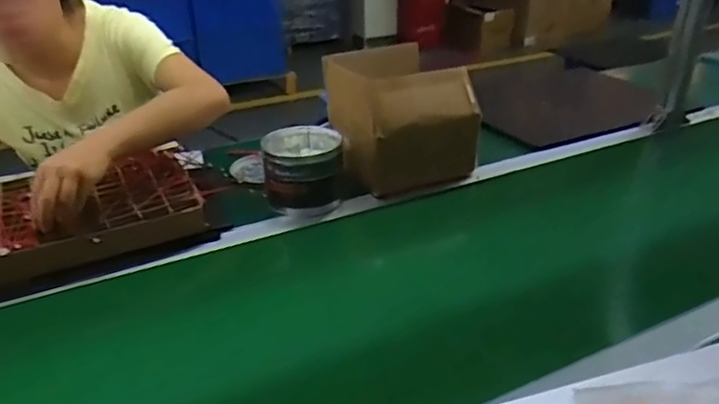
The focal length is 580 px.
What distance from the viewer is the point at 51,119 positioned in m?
1.078

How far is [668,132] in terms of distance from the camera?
1.230 m

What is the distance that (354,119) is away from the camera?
931mm

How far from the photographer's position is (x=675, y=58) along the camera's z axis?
1.112 metres

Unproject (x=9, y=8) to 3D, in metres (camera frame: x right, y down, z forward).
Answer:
(-0.528, -0.293, 0.881)

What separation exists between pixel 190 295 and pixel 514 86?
39.60 inches

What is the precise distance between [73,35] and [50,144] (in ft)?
0.692

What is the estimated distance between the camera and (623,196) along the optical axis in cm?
144.4

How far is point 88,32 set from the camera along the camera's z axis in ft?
3.423

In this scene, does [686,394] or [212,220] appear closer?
[686,394]

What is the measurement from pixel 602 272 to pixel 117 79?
130.0cm

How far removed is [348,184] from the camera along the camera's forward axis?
100.3 centimetres

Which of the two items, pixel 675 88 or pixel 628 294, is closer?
pixel 675 88

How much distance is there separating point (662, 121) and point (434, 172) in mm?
536

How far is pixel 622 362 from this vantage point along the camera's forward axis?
0.818 m

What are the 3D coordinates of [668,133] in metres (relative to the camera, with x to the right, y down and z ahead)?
(0.652, -0.145, 1.233)

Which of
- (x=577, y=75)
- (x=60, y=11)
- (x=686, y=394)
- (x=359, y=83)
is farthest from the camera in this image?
(x=577, y=75)

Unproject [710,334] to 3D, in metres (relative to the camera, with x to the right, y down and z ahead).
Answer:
(0.427, 0.161, 0.710)

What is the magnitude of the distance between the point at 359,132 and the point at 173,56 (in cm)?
36.4

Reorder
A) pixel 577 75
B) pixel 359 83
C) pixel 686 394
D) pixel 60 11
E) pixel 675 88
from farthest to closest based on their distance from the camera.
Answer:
pixel 577 75, pixel 675 88, pixel 60 11, pixel 359 83, pixel 686 394

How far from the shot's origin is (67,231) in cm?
76.4

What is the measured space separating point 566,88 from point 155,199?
1.083m

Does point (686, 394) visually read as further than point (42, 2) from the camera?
No
